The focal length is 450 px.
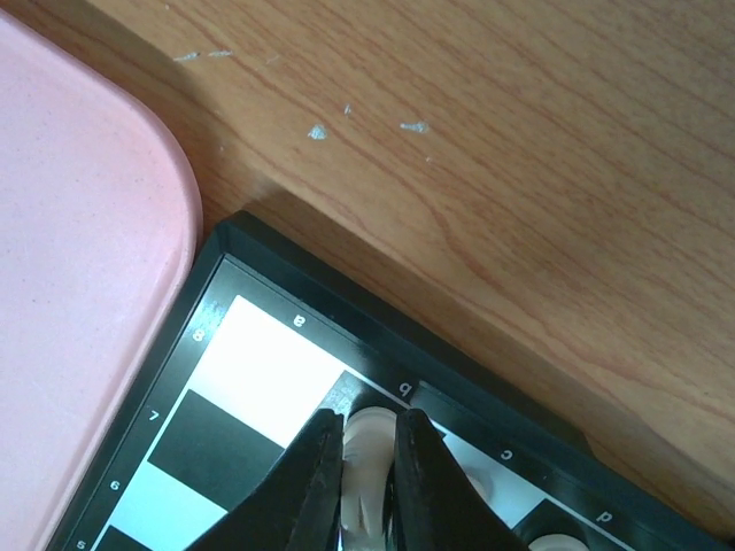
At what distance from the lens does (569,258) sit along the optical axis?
0.12 m

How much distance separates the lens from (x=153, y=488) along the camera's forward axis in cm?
13.6

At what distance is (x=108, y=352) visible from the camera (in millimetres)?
140

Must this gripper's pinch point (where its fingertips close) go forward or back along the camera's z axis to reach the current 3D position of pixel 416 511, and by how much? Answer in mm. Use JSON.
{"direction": "back", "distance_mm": 37}

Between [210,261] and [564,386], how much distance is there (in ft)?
0.33

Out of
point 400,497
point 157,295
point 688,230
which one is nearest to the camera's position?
point 400,497

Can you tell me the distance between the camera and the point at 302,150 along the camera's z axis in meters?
0.12

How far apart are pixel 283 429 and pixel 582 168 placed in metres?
0.10

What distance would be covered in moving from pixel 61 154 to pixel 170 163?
0.04 m

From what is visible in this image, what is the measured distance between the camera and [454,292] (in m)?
0.12

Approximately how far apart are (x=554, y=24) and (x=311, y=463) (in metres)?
0.10

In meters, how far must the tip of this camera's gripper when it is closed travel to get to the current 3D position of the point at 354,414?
0.02

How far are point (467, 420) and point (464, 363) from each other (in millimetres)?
15

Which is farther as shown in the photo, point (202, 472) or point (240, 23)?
point (202, 472)

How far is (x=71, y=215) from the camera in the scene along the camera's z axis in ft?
0.42

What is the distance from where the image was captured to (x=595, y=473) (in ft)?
0.38

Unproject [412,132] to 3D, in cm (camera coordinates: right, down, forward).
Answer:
(1.1, -3.5, 11.1)

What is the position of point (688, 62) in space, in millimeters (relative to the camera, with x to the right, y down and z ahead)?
(71, -47, 99)

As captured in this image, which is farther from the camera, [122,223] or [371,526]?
[122,223]

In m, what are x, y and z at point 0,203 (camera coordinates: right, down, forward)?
(-0.107, -0.021, 0.129)

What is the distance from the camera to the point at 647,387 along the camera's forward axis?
122 millimetres

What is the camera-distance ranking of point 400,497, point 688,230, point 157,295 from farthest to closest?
point 157,295, point 688,230, point 400,497

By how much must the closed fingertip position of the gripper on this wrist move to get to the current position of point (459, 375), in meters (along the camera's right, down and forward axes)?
(0.022, -0.009, 0.017)

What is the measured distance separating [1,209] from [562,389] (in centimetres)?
17.0

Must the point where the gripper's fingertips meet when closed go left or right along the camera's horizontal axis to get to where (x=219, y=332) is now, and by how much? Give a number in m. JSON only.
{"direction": "left", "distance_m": 0.039}

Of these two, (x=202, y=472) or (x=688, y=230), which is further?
(x=202, y=472)

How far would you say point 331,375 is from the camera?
0.12m
